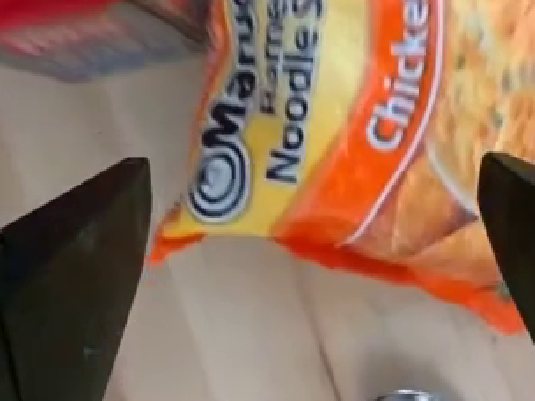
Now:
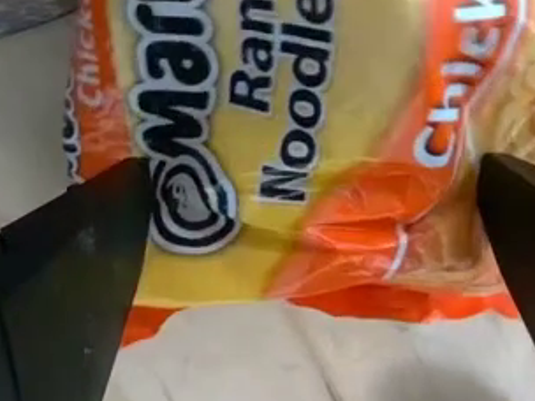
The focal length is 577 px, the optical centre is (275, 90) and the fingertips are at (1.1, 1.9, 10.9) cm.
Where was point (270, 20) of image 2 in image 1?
[274, 57]
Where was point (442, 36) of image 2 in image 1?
[385, 60]
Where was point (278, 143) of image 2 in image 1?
[281, 134]
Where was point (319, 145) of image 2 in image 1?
[305, 133]
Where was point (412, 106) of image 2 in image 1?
[364, 102]
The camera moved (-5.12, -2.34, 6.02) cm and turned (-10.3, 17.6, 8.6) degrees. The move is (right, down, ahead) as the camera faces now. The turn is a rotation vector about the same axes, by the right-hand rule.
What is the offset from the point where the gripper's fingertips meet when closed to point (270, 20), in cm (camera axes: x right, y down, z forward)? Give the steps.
In image 1: (274, 57)
Lens distortion: small
Corrected for the turn = (274, 57) rotated by (10.3, -17.6, -8.6) degrees = (75, -40)
Disparity in x = 75 - 270 = -195 px
Pixels from centre = 75 - 275 = -200 px
Depth = (focal length * move right - pixels from centre * move ahead) / disparity = (577 * (-5.12) - (-200) * 6.02) / (-195) = (-2954.24 - (-1204)) / (-195) = -1750.24 / (-195) = 9.0 cm
Right of the camera = (x - centre x) * depth / focal length = (270 - 275) * 9.0 / 577 = -0.1 cm
Down from the camera = (y - centre y) * depth / focal length = (20 - 90) * 9.0 / 577 = -1.1 cm
Offset = (right, down, depth) - fingertips = (-0.1, -1.1, 9.0) - (1.1, 1.9, 10.9) = (-1.2, -3.0, -1.9) cm
Would closing now pinch that exact spot? no
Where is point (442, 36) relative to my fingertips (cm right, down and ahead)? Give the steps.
In image 1: (385, 60)
Lens distortion: small
Corrected for the turn = (385, 60) rotated by (10.3, -17.6, -8.6) degrees = (193, -49)
Disparity in x = 193 - 442 = -249 px
Pixels from centre = 193 - 275 = -82 px
Depth = (focal length * move right - pixels from centre * move ahead) / disparity = (577 * (-5.12) - (-82) * 6.02) / (-249) = (-2954.24 - (-493.64)) / (-249) = -2460.6 / (-249) = 9.9 cm
Right of the camera = (x - centre x) * depth / focal length = (442 - 275) * 9.9 / 577 = 2.9 cm
Down from the camera = (y - centre y) * depth / focal length = (36 - 90) * 9.9 / 577 = -0.9 cm
Offset = (right, down, depth) - fingertips = (2.9, -0.9, 9.9) - (1.1, 1.9, 10.9) = (1.8, -2.8, -1.0) cm
Would closing now pinch that exact spot? no
